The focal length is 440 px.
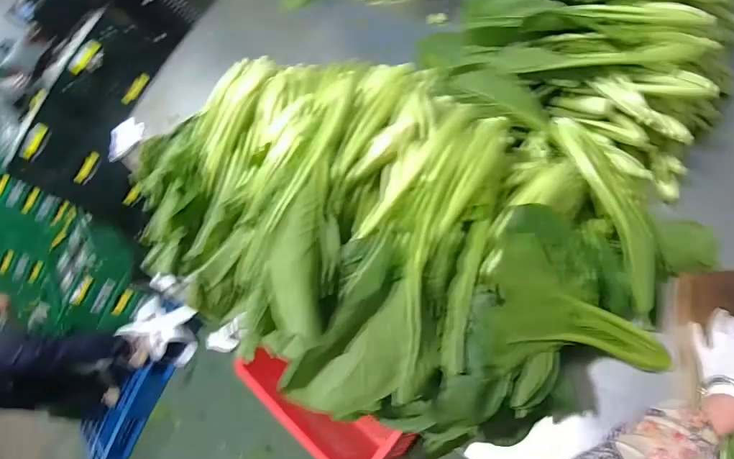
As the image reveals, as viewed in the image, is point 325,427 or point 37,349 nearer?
point 325,427

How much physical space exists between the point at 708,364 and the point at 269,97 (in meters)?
0.588

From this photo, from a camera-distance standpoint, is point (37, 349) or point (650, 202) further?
point (37, 349)

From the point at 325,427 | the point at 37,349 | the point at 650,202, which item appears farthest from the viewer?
the point at 37,349

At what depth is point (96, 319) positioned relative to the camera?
1.686m

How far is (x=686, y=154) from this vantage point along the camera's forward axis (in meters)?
0.454

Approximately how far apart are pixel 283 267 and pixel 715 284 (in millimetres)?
509

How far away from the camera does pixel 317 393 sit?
0.373 metres

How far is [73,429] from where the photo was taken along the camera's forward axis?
196.7 cm

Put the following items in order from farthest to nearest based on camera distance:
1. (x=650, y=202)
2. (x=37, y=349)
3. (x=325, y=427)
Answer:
(x=37, y=349)
(x=325, y=427)
(x=650, y=202)

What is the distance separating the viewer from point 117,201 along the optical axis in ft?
5.901

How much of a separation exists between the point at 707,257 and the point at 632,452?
0.933 feet

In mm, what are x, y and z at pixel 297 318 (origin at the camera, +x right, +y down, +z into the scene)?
(-60, 75, 367)

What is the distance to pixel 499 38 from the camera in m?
0.503

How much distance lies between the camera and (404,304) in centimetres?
37.1

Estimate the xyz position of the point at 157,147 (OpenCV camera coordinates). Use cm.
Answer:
(-39.3, -16.9, 76.3)

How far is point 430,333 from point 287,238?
159 millimetres

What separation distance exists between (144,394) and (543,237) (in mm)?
2025

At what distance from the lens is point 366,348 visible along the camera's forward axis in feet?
1.220

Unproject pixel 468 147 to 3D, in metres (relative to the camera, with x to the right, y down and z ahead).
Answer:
(0.096, -0.080, 0.412)

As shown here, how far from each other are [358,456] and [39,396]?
168.9cm

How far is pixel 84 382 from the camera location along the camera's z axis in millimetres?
1756
